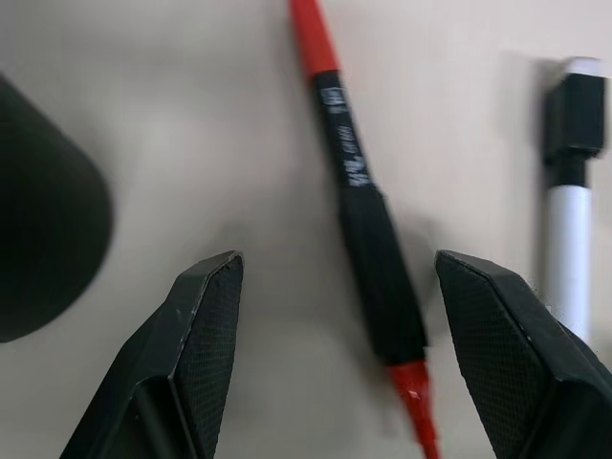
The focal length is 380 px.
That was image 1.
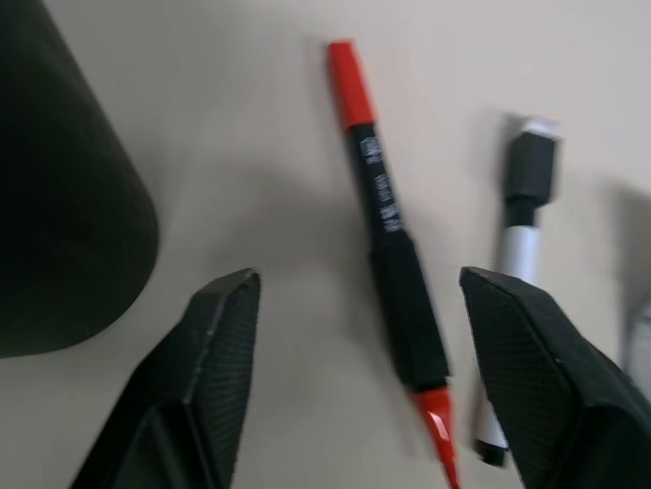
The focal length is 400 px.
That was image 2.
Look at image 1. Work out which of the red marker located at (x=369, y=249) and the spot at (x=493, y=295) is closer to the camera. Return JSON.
{"estimate": "spot at (x=493, y=295)"}

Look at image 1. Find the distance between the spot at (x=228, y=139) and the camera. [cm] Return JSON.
{"estimate_cm": 10.7}

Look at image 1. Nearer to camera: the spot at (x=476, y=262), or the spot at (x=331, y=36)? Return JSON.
{"estimate": "spot at (x=476, y=262)"}

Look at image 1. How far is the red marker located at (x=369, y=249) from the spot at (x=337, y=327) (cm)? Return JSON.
{"estimate_cm": 2.1}

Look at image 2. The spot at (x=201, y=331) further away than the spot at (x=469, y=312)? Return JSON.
{"estimate": false}

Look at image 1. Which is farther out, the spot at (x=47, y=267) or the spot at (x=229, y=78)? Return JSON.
{"estimate": "spot at (x=229, y=78)"}

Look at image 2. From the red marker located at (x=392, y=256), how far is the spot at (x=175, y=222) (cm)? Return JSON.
{"estimate_cm": 6.3}

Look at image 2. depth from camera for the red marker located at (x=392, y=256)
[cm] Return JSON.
{"estimate_cm": 11.8}

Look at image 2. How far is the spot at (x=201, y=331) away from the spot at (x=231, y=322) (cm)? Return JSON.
{"estimate_cm": 1.1}

